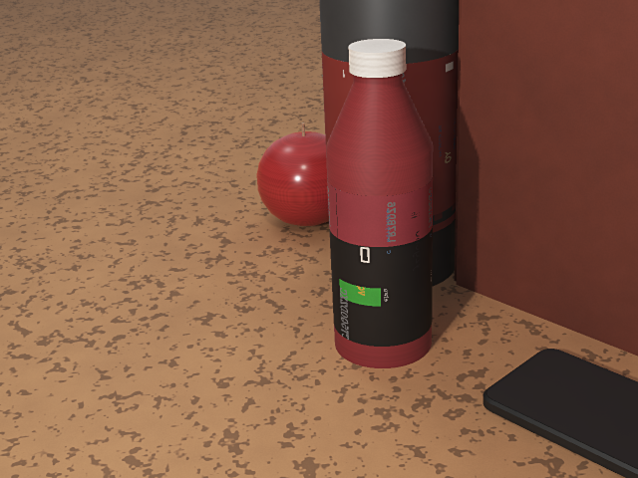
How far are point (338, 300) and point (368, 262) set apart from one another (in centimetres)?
3.8

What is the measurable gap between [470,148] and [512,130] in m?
0.036

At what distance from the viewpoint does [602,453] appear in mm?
452

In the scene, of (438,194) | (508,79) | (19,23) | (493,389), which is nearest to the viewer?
(493,389)

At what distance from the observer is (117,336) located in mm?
588

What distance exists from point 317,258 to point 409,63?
6.93 inches

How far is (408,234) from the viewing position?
508 millimetres

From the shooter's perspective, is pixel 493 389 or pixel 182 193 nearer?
pixel 493 389

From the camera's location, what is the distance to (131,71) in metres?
1.171

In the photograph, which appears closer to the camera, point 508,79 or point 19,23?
point 508,79

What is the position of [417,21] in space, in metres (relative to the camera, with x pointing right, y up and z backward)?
(0.057, 0.127, -0.547)

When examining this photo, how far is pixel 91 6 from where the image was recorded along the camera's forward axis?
156.1 centimetres

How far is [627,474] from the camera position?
1.456 ft

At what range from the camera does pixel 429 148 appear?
501mm

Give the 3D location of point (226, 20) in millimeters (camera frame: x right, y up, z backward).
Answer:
(-139, 331, -1413)

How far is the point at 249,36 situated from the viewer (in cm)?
131.2
